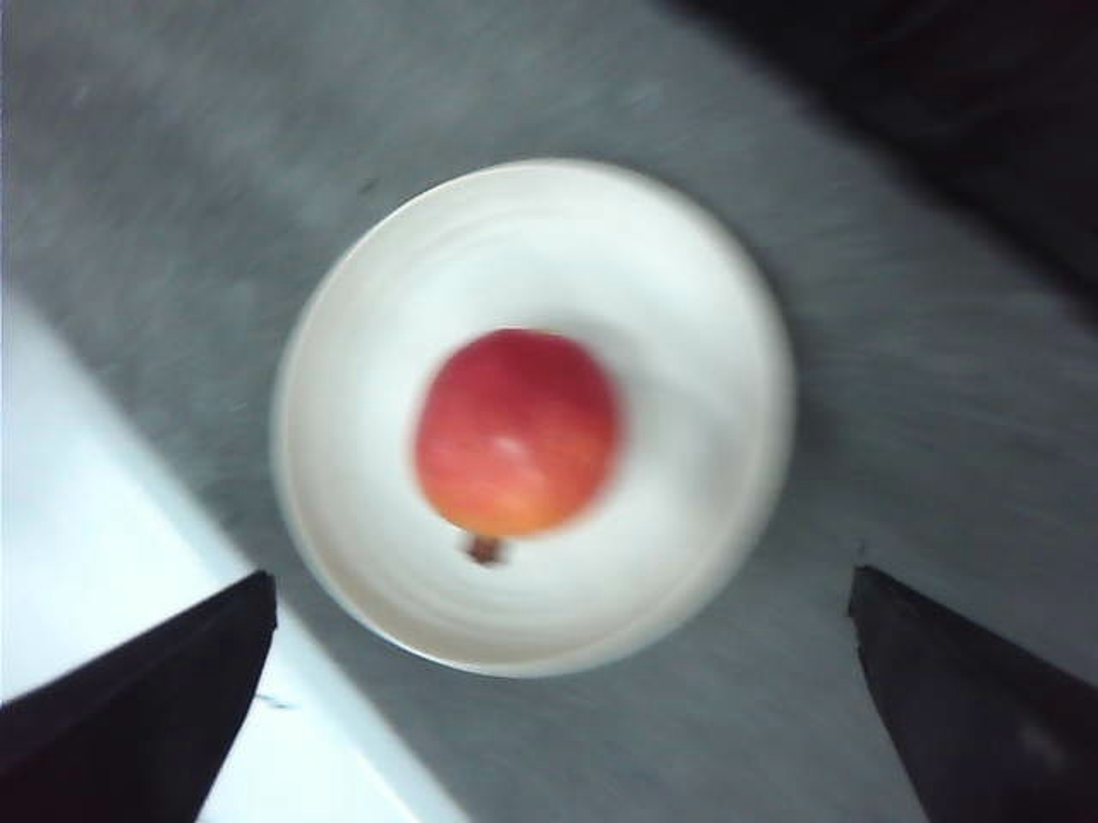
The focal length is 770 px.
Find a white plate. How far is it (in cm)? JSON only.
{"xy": [585, 249], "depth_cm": 32.8}
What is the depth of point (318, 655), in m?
0.33
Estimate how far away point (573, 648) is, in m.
0.29
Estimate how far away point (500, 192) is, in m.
0.32
